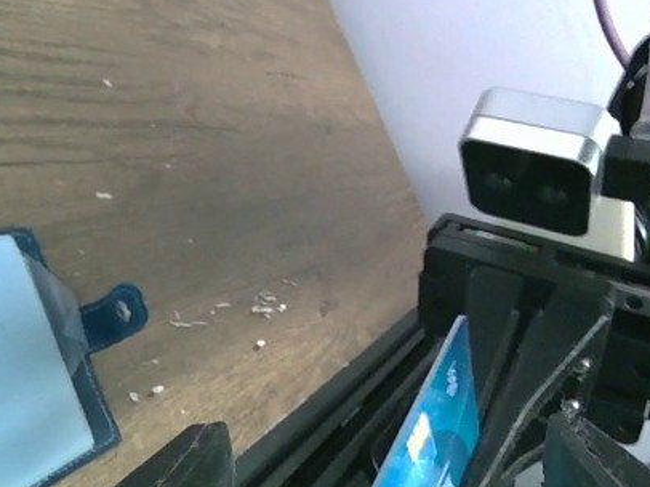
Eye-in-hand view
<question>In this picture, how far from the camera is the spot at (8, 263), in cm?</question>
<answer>26.9</answer>
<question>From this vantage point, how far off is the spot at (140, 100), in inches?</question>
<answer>15.6</answer>
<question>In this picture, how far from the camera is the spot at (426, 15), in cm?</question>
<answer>76.4</answer>
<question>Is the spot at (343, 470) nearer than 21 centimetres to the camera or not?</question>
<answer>No.</answer>
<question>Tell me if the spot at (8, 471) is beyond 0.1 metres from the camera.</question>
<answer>Yes.</answer>
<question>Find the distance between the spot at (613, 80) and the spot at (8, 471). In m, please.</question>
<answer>0.679</answer>
